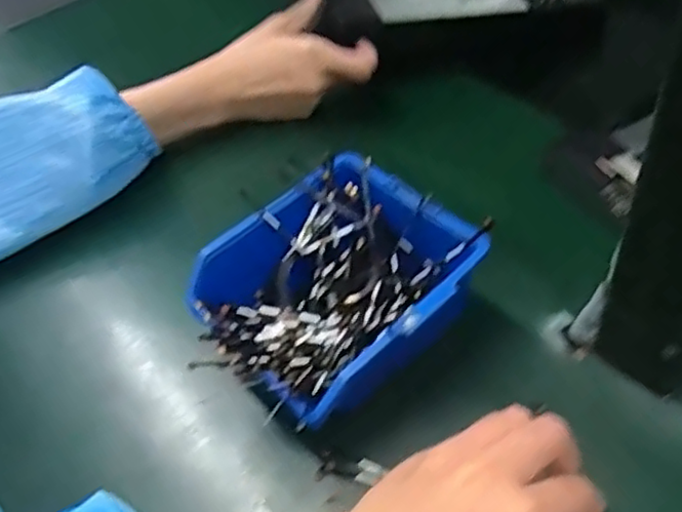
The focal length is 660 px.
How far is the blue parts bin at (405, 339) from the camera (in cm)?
35.0
